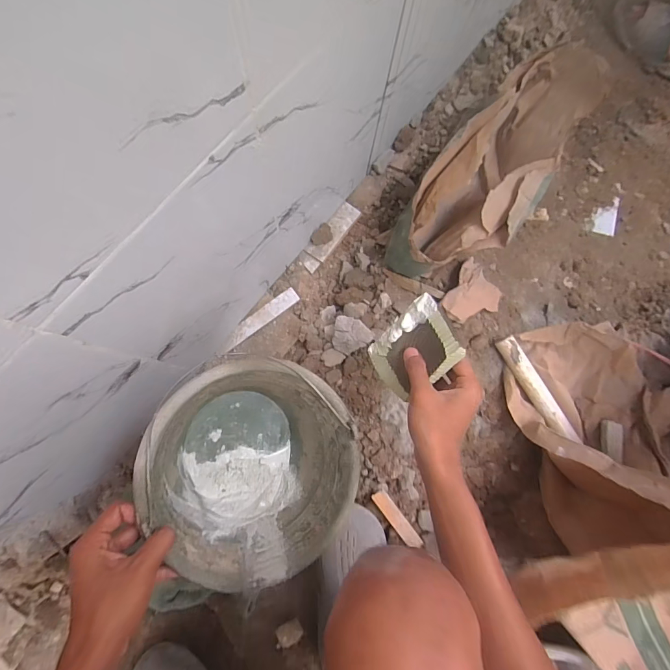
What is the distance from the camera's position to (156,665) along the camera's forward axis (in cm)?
62.9

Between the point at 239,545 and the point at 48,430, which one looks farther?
the point at 239,545

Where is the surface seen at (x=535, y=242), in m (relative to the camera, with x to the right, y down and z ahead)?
(0.413, -0.190, 0.788)

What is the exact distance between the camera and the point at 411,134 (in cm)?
78.9

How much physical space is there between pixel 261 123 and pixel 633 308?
0.778m

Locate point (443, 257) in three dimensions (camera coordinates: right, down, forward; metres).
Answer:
(0.185, -0.132, 0.655)

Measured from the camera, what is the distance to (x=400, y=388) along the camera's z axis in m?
0.468

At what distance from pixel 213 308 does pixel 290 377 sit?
173 millimetres

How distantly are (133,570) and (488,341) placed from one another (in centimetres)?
61.0

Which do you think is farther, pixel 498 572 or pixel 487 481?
pixel 487 481

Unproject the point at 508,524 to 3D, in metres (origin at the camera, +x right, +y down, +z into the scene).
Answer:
(0.305, 0.334, 0.674)

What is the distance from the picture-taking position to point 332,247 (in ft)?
2.495

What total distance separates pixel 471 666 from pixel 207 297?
464 millimetres

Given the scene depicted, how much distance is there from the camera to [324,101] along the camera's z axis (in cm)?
44.1

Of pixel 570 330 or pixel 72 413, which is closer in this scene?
pixel 72 413

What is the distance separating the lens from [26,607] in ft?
2.179

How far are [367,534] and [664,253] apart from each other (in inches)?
32.84

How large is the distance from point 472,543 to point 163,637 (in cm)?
61.0

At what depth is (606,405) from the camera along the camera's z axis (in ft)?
2.274

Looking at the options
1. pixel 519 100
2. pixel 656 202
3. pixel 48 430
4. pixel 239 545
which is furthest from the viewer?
pixel 656 202

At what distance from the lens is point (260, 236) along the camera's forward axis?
53.7 cm

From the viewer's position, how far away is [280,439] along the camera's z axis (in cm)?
60.7

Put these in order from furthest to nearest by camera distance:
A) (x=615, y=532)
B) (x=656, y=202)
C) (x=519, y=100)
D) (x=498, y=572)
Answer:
1. (x=656, y=202)
2. (x=519, y=100)
3. (x=615, y=532)
4. (x=498, y=572)
